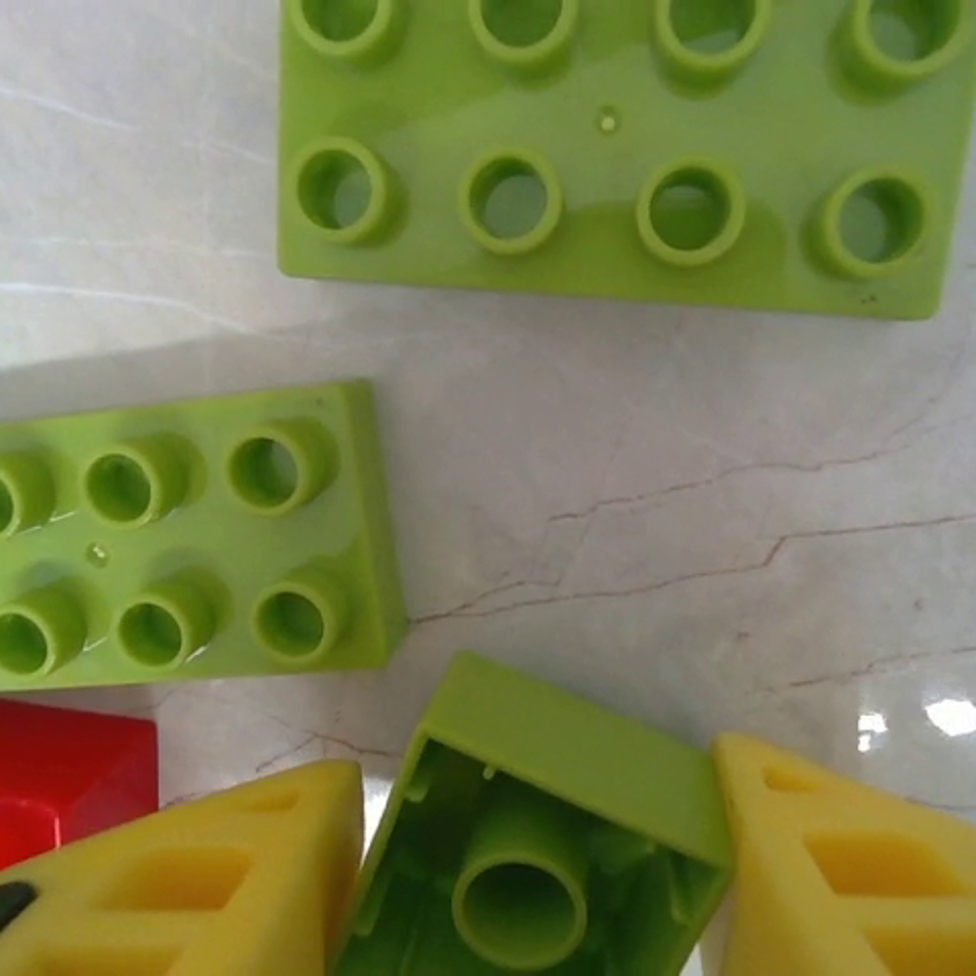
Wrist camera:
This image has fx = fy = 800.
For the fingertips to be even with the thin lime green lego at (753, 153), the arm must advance 1 cm.
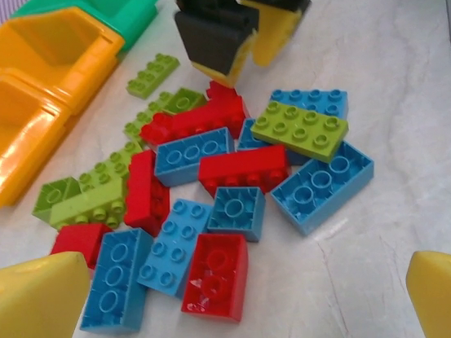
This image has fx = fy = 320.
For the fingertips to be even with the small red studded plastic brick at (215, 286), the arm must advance 7 cm.
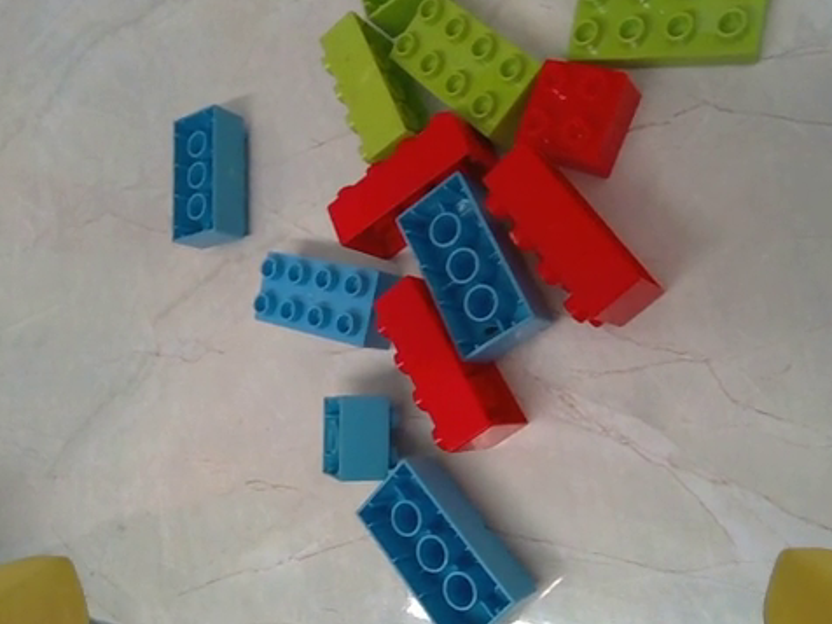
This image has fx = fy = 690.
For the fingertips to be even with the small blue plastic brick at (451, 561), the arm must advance 11 cm.
